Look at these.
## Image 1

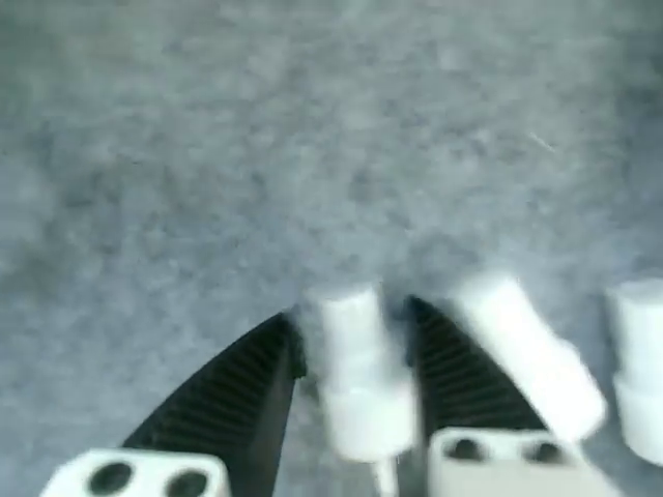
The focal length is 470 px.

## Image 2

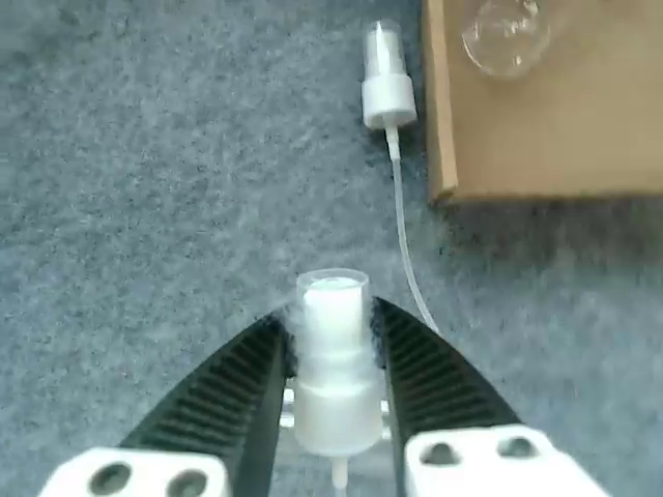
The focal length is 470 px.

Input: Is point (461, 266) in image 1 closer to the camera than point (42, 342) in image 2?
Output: Yes.
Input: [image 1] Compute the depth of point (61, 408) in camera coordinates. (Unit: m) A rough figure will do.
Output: 0.13m.
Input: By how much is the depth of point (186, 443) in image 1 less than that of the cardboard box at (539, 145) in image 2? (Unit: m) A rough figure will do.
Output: 0.13m.
